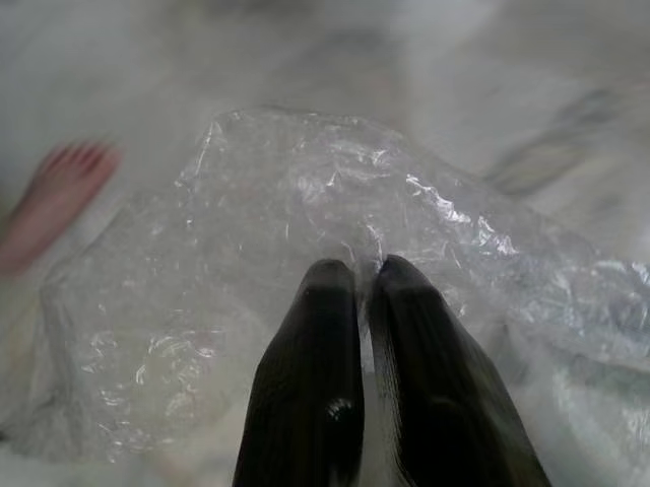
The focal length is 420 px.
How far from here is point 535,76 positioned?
2.527 ft

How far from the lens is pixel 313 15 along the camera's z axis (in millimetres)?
759

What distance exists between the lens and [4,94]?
2.529ft

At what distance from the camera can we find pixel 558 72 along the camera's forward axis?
0.776m

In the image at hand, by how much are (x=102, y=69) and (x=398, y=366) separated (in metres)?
0.906

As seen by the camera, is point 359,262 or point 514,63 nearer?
point 359,262

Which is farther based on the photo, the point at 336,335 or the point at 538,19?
the point at 538,19

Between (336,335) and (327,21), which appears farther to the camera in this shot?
(327,21)

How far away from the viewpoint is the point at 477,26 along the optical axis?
0.766 metres

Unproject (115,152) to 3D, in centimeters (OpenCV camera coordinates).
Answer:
(-37.5, -15.6, 71.6)

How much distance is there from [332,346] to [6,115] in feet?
3.119

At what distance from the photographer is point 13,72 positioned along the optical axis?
0.783 meters

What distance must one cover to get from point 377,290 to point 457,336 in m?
0.022

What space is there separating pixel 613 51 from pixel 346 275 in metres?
0.962

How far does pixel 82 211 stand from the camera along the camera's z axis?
683 millimetres

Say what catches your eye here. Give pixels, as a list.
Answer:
- crumpled clear plastic bag [305,265]

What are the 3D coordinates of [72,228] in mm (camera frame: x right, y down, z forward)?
(-427, -21, 679)

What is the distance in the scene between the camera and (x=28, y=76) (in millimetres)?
780
